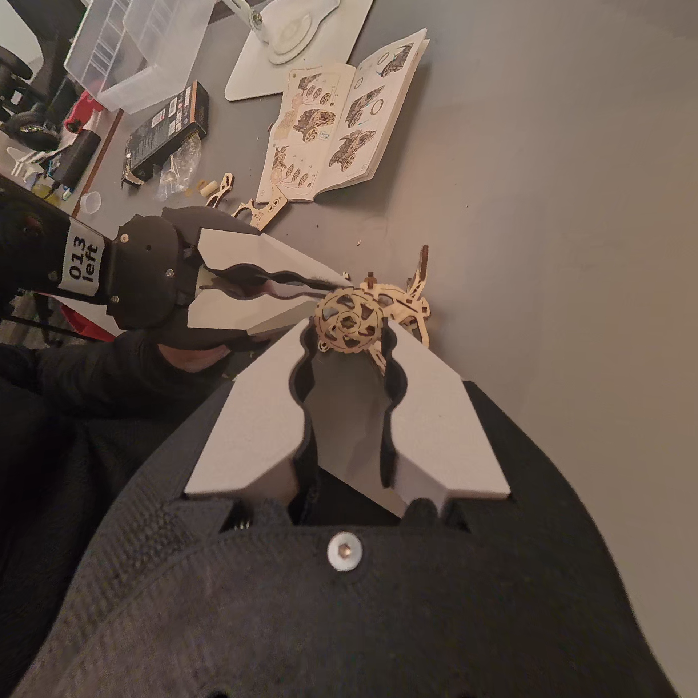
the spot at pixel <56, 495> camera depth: 8.1 inches
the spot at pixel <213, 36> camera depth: 20.3 inches
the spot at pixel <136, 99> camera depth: 21.5 inches
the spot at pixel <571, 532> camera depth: 2.2 inches
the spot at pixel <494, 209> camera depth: 9.0 inches
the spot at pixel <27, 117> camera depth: 27.7 inches
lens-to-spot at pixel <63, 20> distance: 42.1 inches
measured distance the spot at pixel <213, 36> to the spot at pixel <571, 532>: 31.3 inches
